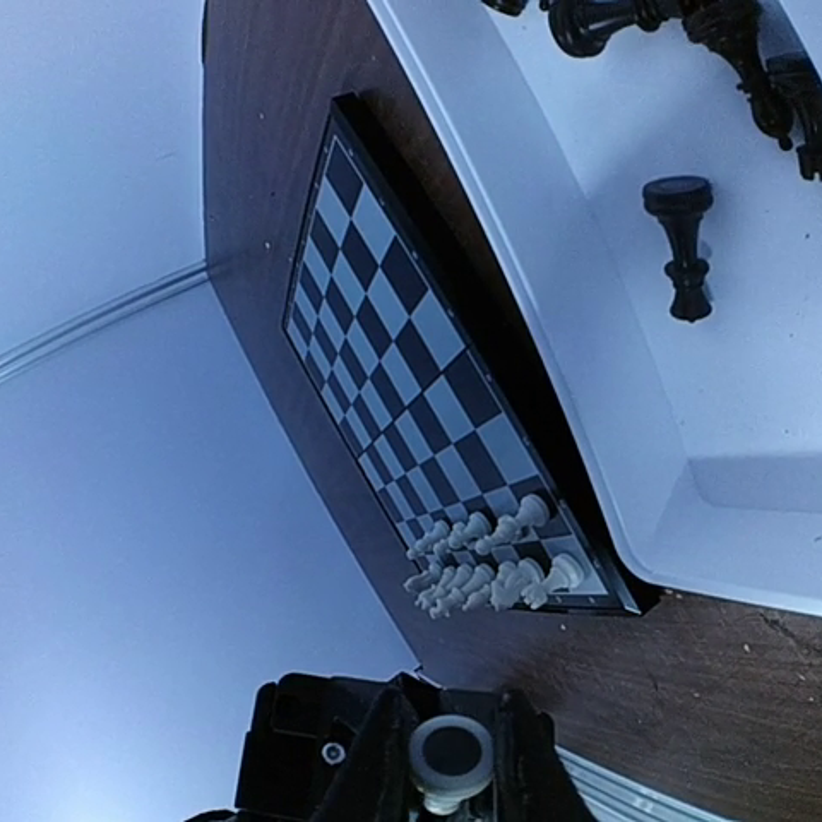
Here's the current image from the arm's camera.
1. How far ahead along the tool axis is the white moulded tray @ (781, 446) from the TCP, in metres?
0.072 metres
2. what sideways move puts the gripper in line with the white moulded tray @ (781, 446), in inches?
3.9 inches right
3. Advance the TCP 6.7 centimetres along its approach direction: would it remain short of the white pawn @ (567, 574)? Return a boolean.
true
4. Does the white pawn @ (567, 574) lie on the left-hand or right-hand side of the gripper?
right
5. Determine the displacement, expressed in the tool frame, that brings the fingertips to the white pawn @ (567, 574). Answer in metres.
0.056 metres right, 0.086 metres down, 0.141 metres forward
